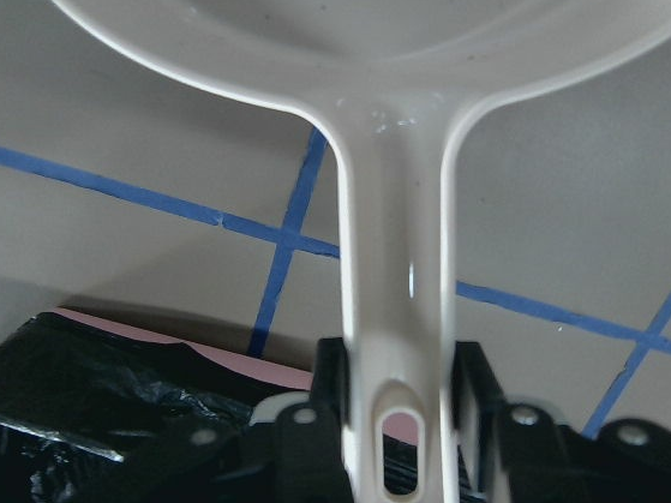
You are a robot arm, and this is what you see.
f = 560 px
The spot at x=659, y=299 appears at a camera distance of 31.7 centimeters.
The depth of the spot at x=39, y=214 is 30.7 centimeters.
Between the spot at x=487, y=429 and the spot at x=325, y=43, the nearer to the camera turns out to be the spot at x=487, y=429.
